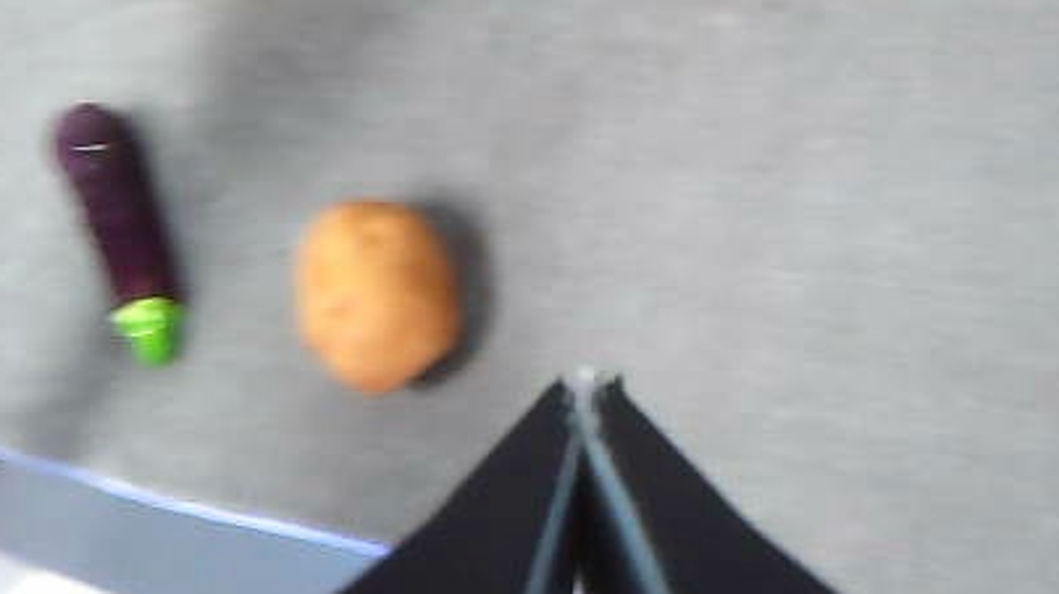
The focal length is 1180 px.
Question: Measured side to side, is the potato at (377, 300) larger than 2.8 cm?
Answer: Yep

Question: depth from camera for the potato at (377, 300)
Answer in cm.
Answer: ~48.2 cm

